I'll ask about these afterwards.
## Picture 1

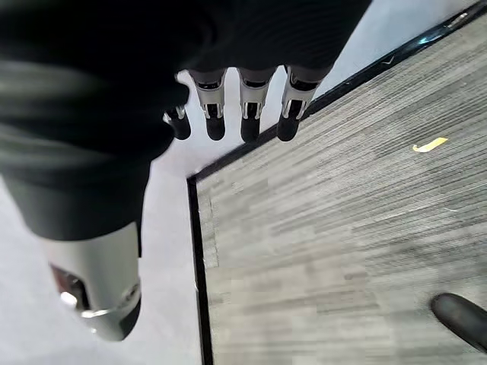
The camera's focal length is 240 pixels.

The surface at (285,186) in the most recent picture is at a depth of 773 mm.
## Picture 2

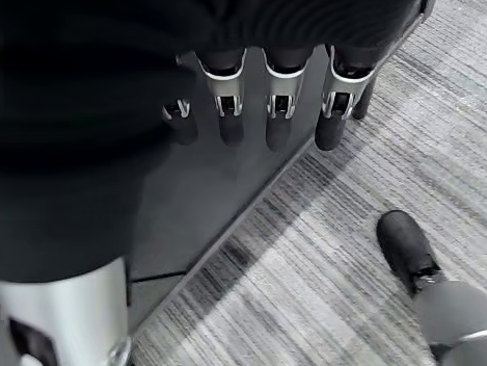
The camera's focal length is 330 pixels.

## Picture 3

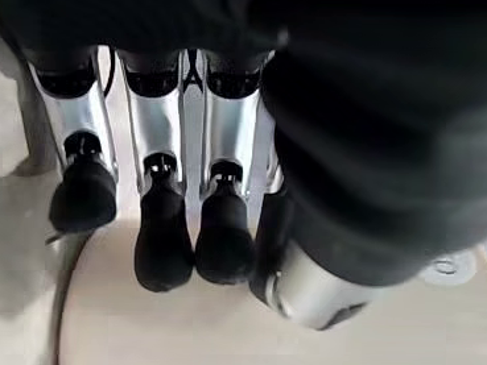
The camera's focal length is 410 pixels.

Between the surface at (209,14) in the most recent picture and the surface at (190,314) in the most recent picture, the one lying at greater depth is the surface at (190,314) in the most recent picture.
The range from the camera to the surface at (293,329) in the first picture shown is 653 mm.
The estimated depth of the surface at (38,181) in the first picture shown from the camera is 62 mm.
